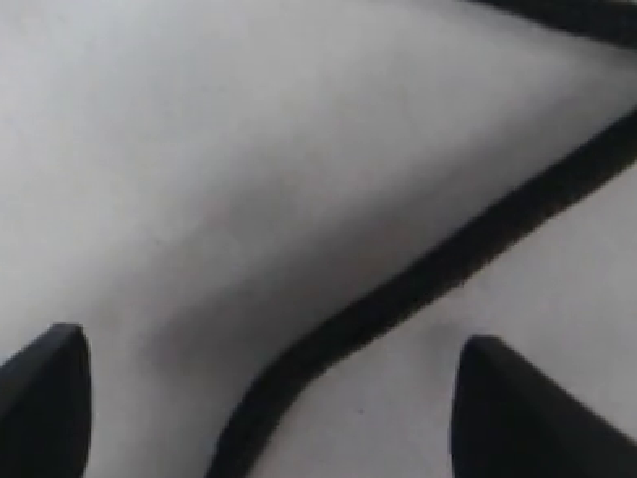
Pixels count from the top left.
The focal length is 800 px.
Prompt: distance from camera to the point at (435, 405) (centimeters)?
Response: 14.7 cm.

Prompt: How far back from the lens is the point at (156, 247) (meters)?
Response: 0.137 m.

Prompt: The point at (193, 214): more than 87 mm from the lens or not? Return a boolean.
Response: True

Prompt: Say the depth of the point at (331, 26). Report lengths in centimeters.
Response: 13.0 cm.

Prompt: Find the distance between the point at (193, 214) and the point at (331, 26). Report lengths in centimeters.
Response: 3.9 cm.

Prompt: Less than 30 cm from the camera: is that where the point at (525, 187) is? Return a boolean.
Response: True

